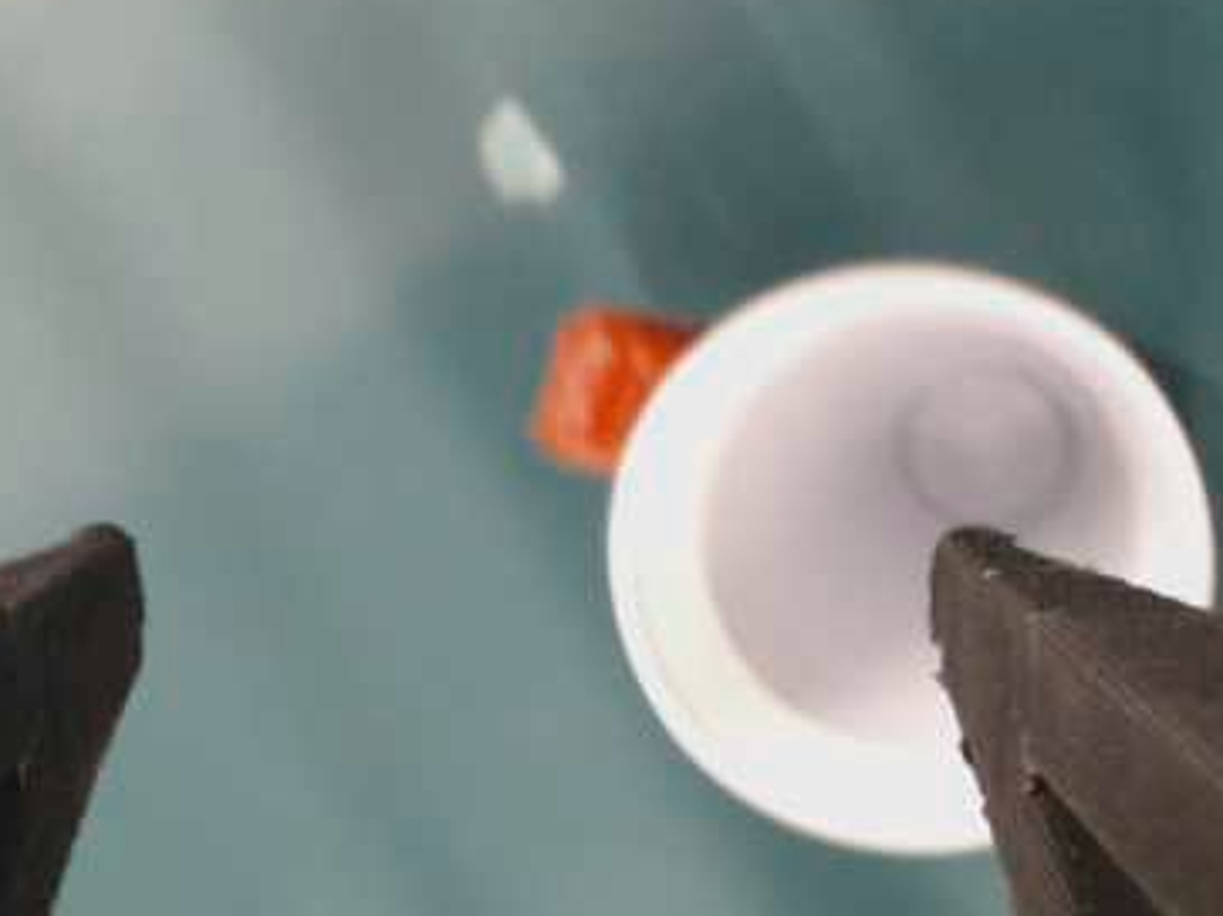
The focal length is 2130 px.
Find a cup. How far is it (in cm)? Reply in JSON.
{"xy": [883, 407], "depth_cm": 35.0}
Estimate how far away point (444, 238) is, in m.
0.386
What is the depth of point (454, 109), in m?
0.383
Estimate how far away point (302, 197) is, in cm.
39.2
